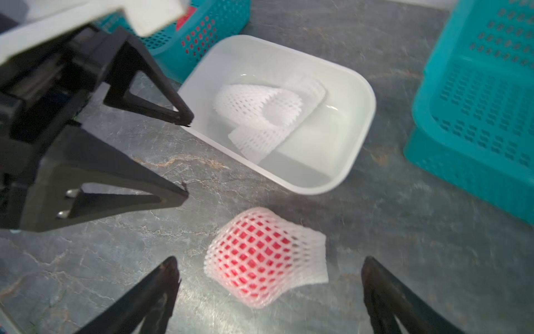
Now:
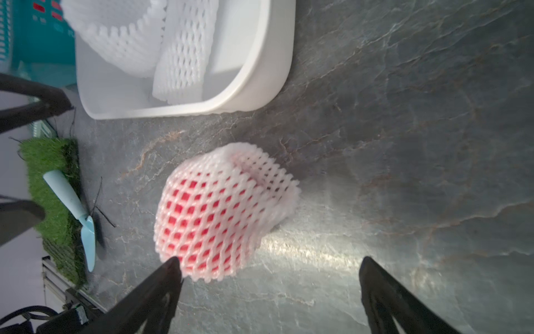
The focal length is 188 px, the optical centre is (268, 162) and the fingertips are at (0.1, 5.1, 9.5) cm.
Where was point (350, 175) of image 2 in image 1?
[336, 265]
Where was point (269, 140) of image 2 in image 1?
[294, 215]
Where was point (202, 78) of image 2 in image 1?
[270, 151]
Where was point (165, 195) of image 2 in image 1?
[240, 227]
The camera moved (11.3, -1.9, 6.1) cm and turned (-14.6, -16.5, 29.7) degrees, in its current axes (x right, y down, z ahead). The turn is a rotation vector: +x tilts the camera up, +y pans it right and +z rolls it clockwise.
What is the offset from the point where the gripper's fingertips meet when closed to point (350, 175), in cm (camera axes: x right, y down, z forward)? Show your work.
Same point in image 1: (336, 265)
Lens distortion: small
Corrected for the turn = (336, 265) rotated by (14.6, 16.5, -29.7) degrees = (433, 160)
Shift in x = 433 - 350 = 83 px
Pixels from centre = 433 - 268 = 165 px
Depth = (focal length · move right - pixels from centre · move ahead) / shift = (188 · 11.3 - 165 · 6.1) / 83 = (2124.4 - 1006.5) / 83 = 1117.9 / 83 = 13.5 cm
Right of the camera = (x - centre x) · depth / focal length = (350 - 268) · 13.5 / 188 = 5.9 cm
Down from the camera = (y - centre y) · depth / focal length = (175 - 162) · 13.5 / 188 = 0.9 cm
Offset = (right, down, depth) - fingertips = (5.9, 0.9, 13.5) - (0.1, 5.1, 9.5) = (5.8, -4.2, 4.0) cm
Between the fingers? no
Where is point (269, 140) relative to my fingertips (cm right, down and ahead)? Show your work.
Same point in image 1: (294, 215)
Lens distortion: small
Corrected for the turn = (294, 215) rotated by (14.6, 16.5, -29.7) degrees = (362, 135)
Shift in x = 362 - 269 = 93 px
Pixels from centre = 362 - 268 = 94 px
Depth = (focal length · move right - pixels from centre · move ahead) / shift = (188 · 11.3 - 94 · 6.1) / 93 = (2124.4 - 573.4) / 93 = 1551 / 93 = 16.7 cm
Right of the camera ≈ 0.1 cm
Down from the camera ≈ -1.8 cm
Offset = (right, down, depth) - fingertips = (0.1, -1.8, 16.7) - (0.1, 5.1, 9.5) = (0.0, -6.9, 7.2) cm
Between the fingers? no
